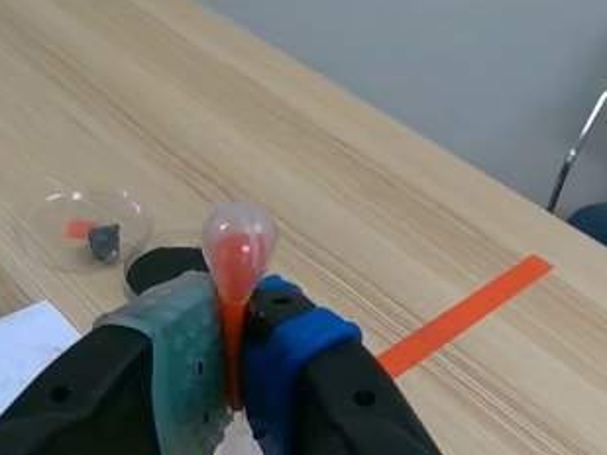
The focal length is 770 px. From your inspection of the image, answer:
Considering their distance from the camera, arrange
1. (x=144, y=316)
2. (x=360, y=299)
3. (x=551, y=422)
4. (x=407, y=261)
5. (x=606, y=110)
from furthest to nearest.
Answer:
(x=606, y=110) → (x=407, y=261) → (x=360, y=299) → (x=551, y=422) → (x=144, y=316)

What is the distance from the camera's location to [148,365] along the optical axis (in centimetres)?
9.8

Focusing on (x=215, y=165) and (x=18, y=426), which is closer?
(x=18, y=426)

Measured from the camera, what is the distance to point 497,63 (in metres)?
1.263

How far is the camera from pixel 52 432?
78 mm

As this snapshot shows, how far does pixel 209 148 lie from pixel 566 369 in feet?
1.108

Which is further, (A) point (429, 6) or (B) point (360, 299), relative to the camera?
(A) point (429, 6)

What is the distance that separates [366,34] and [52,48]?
0.675 m

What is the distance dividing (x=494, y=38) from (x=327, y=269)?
2.685 feet

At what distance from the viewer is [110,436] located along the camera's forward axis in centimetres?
8.9

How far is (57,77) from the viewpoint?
0.709 m

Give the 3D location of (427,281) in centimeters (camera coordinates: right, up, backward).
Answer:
(9.0, -4.0, -55.9)

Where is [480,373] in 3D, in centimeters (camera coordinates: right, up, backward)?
(11.4, -9.5, -49.1)

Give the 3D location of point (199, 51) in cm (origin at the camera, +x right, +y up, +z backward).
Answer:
(-10.5, 17.7, -79.6)

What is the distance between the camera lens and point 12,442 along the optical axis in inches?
2.98

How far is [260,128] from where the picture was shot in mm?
695

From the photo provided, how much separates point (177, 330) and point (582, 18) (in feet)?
3.956

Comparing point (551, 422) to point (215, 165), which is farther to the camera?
point (215, 165)

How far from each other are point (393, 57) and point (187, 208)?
2.684 ft

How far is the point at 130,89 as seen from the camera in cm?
71.4

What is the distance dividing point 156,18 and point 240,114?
207 mm

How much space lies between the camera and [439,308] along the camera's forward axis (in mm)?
537

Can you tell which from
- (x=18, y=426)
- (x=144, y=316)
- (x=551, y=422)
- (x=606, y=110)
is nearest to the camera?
(x=18, y=426)
